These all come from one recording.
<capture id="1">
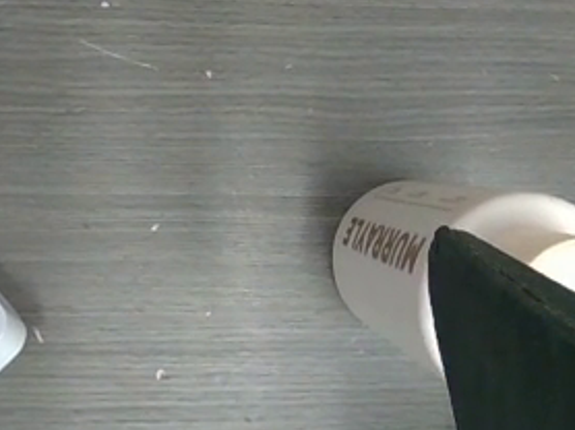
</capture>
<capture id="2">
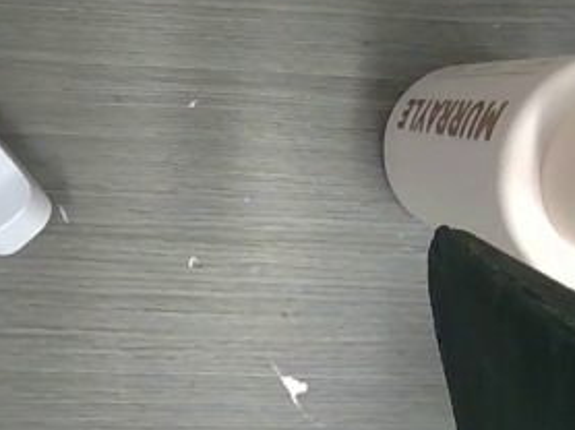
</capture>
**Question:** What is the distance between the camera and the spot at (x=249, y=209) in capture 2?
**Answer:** 338 mm

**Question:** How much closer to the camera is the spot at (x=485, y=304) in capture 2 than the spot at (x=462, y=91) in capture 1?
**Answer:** 256 mm

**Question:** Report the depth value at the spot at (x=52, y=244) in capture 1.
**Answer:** 352 mm

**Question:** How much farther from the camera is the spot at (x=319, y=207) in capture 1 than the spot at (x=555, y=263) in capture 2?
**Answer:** 144 mm

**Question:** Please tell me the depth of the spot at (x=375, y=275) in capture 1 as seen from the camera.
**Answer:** 307 mm

